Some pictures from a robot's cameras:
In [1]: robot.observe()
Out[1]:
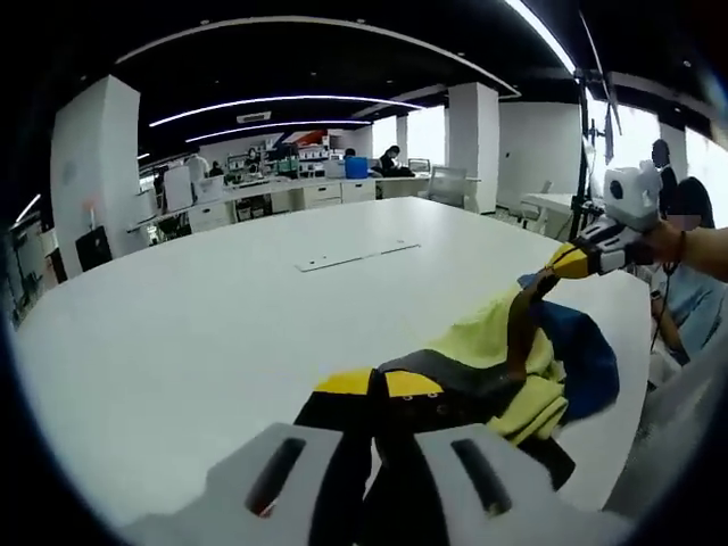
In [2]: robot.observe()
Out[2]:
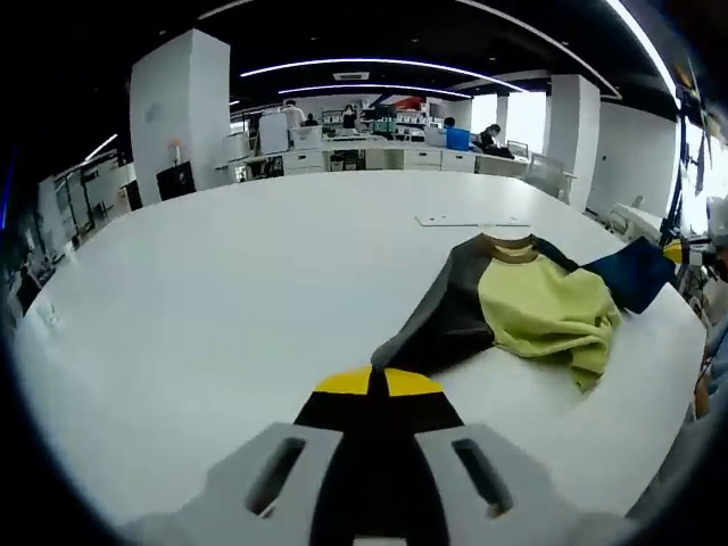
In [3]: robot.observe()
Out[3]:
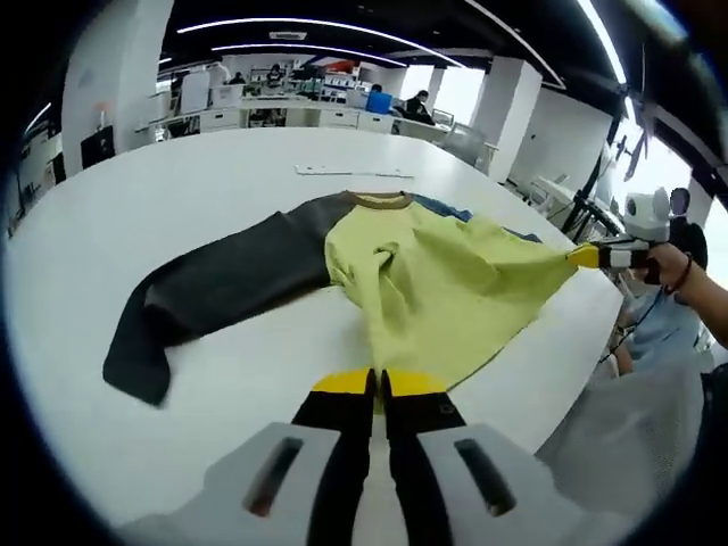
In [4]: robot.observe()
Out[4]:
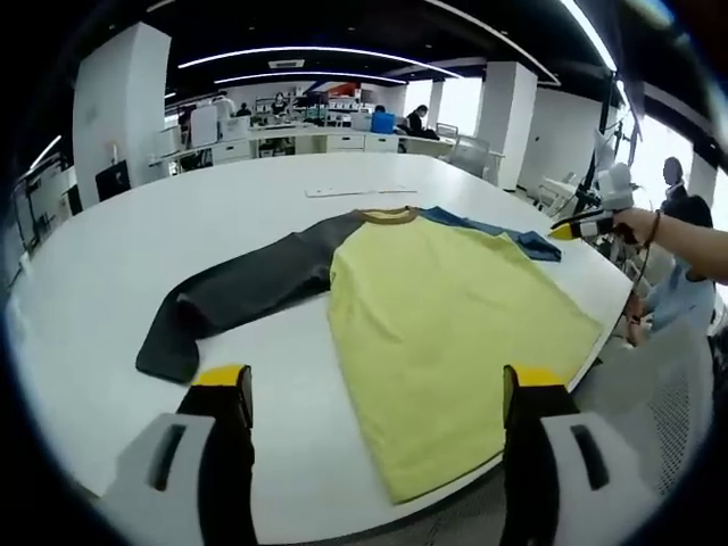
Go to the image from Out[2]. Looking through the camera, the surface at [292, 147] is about 81 inches away.
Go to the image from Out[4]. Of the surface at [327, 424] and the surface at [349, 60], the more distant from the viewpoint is the surface at [349, 60].
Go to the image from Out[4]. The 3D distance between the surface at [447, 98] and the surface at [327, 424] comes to 276 inches.
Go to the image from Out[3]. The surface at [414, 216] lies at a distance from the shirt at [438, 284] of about 7 inches.
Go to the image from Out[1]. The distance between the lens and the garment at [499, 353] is 8 inches.
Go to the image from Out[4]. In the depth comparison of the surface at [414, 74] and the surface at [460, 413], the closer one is the surface at [460, 413].
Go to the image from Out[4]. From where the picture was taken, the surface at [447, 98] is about 199 inches away.
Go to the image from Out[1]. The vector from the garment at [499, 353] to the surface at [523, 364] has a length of 1 inch.
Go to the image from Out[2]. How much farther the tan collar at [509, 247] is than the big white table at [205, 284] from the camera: 3 inches.
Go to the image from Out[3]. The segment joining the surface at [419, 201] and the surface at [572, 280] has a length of 15 inches.
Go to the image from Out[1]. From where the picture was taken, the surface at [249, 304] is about 14 inches away.
